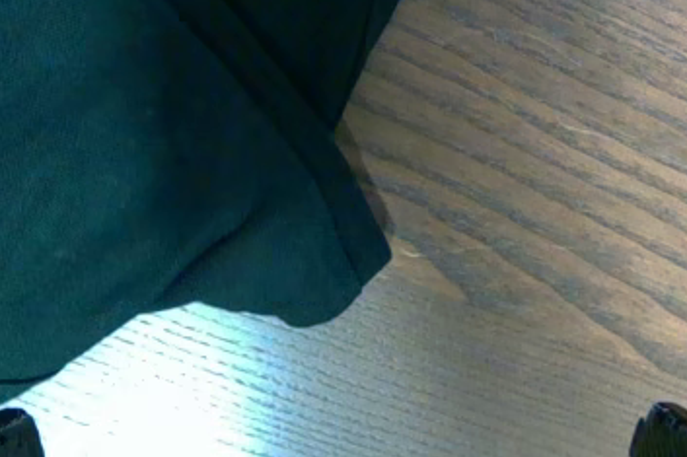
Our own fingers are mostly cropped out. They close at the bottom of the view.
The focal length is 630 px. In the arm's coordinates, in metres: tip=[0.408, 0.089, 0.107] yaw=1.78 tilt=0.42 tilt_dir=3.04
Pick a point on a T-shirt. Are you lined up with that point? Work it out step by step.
T-shirt: pixel (37, 49)
Going straight down, the gripper lands at: (291, 305)
Gap right in the picture ≈ -0.072 m
Gap up in the picture ≈ 0.075 m
Picture right, in the arm's axes = (cos(yaw), sin(yaw)) = (cos(1.78), sin(1.78)) = (-0.208, 0.978)
Picture up, in the arm's axes = (-sin(yaw), cos(yaw)) = (-0.978, -0.208)
Move = gap right × picture right + gap up × picture up = -0.072 × (-0.208, 0.978) + 0.075 × (-0.978, -0.208) = (-0.058, -0.086) m
Goal = tip + move = (0.408, 0.089) + (-0.058, -0.086) = (0.350, 0.003) m
Length of the move = √((-0.058)² + (-0.086)²) = 0.104 m
Lined up (within 0.02 m)? 0.104 ≥ 0.02, so no
